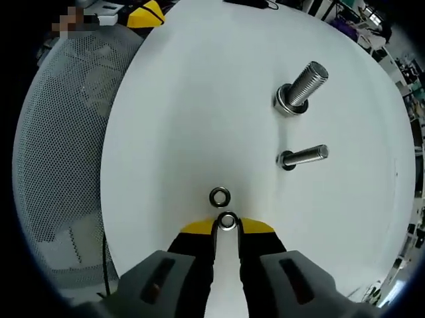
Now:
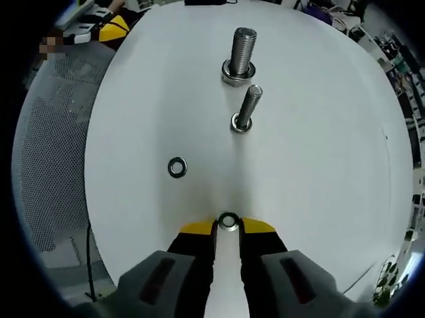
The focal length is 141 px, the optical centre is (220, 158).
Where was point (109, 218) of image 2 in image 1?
[129, 230]
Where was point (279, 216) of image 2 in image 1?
[298, 244]
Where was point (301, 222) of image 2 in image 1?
[313, 249]
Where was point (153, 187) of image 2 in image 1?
[188, 211]
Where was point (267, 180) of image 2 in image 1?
[296, 215]
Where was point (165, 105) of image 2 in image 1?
[208, 122]
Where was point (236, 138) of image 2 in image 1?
[279, 174]
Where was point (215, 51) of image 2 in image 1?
[263, 66]
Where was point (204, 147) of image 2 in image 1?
[247, 179]
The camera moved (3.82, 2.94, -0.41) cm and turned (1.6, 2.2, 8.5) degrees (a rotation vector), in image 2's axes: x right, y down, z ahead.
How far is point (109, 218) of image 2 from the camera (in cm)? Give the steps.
Match in image 1: (129, 230)
Lens distortion: too large to triangulate
Estimated depth ~ 11.8 cm
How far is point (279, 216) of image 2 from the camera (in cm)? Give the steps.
Match in image 1: (298, 244)
Lens distortion: too large to triangulate
Estimated depth ~ 12.2 cm
